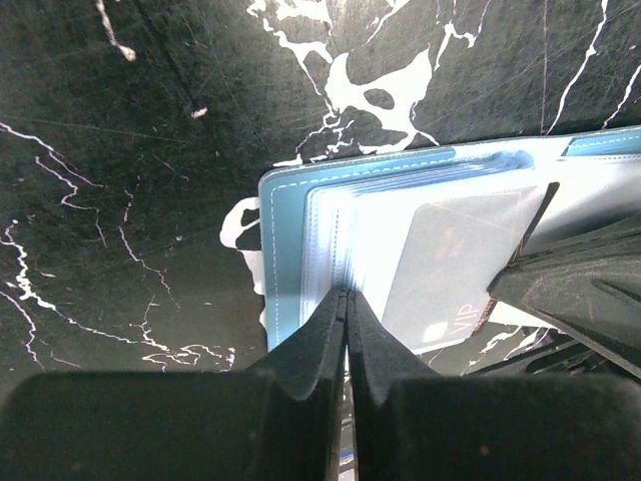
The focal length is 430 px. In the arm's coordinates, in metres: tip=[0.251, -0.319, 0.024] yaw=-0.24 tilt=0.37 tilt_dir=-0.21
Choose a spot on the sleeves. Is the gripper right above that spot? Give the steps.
Sleeves: pixel (367, 246)
Where the gripper would land: (333, 271)
Offset right in the picture: about 0.008 m
Offset up in the picture: about 0.023 m
Picture right, in the arm's axes = (cos(yaw), sin(yaw)) = (cos(-0.24), sin(-0.24)) = (0.971, -0.238)
Picture up, in the arm's axes = (-sin(yaw), cos(yaw)) = (0.238, 0.971)
Move = offset right * picture right + offset up * picture up = 0.008 * (0.971, -0.238) + 0.023 * (0.238, 0.971) = (0.013, 0.020) m
New position = tip + move = (0.251, -0.319) + (0.013, 0.020) = (0.264, -0.299) m
Length of the move = sqrt(0.013^2 + 0.020^2) = 0.024 m
Lined up (within 0.02 m)? 0.024 >= 0.02, so no
